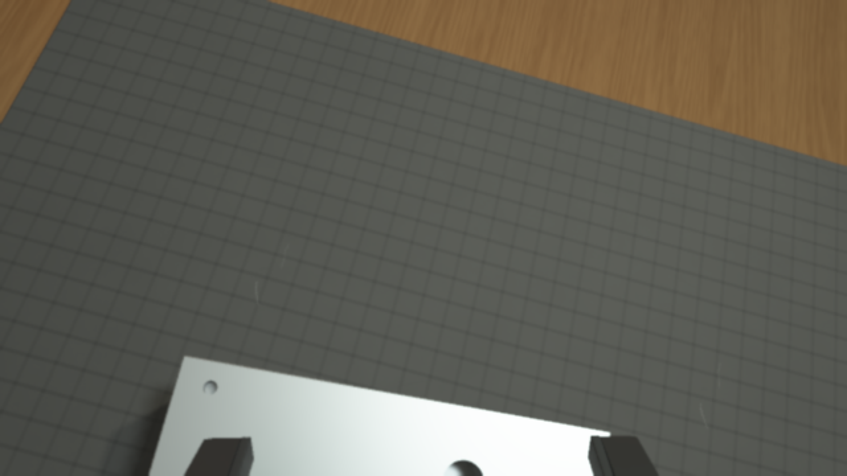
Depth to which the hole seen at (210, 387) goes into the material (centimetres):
0.5 centimetres
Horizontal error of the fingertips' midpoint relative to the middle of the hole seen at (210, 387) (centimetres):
6.8 centimetres
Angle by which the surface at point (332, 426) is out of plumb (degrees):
90°
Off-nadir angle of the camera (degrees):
22°
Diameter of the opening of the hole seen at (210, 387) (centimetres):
0.5 centimetres
